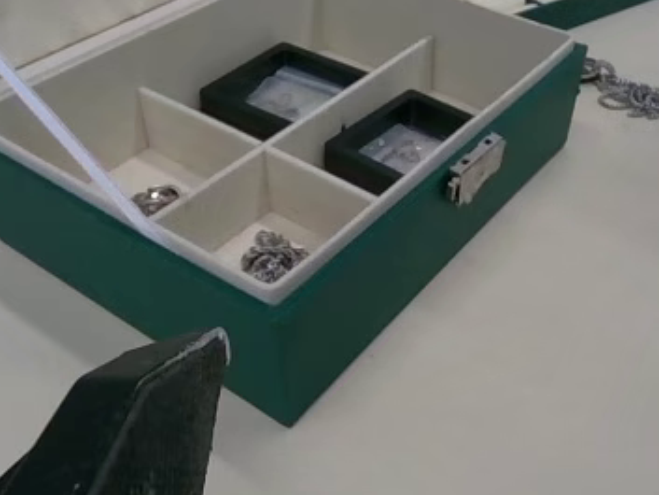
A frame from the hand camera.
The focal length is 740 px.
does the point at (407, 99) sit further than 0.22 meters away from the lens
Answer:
yes
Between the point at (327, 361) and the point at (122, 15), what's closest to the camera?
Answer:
point at (327, 361)
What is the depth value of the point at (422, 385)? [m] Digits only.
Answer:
0.275
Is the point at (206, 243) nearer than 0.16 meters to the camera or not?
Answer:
no
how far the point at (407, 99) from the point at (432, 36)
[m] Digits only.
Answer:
0.046
